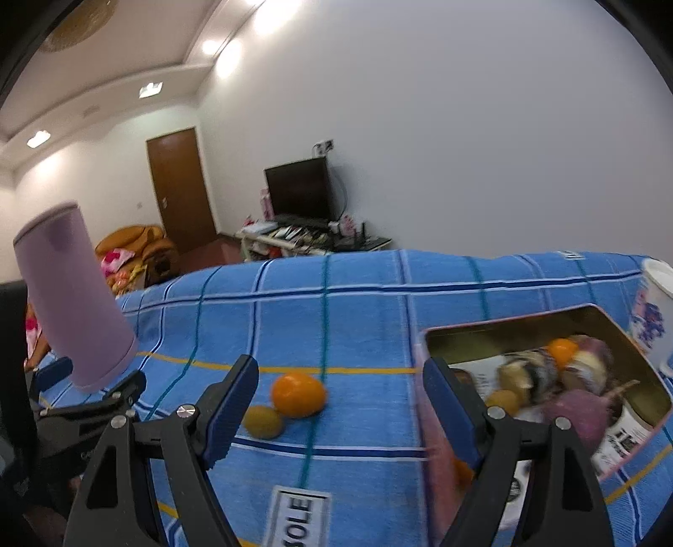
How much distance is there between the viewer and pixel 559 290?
20.3cm

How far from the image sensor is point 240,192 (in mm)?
2910

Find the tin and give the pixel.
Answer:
(631, 337)

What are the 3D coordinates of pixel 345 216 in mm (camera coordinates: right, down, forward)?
(45, -479, 1633)

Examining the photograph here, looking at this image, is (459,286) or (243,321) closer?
(459,286)

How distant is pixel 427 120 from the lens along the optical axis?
1.02 m

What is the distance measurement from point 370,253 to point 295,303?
0.322ft

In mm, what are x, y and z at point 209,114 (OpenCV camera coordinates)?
(-1915, -2602, 2816)

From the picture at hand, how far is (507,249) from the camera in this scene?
1.02 m

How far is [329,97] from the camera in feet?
4.47

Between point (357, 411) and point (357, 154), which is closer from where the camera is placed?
point (357, 411)

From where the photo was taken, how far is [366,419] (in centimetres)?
17.4

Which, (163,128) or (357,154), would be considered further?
(163,128)

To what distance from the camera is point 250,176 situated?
100.38 inches

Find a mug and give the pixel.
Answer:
(654,303)

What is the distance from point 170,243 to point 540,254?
356.8 centimetres

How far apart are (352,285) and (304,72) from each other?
1972mm

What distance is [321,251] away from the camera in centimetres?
145.5

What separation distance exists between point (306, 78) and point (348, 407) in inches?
80.63
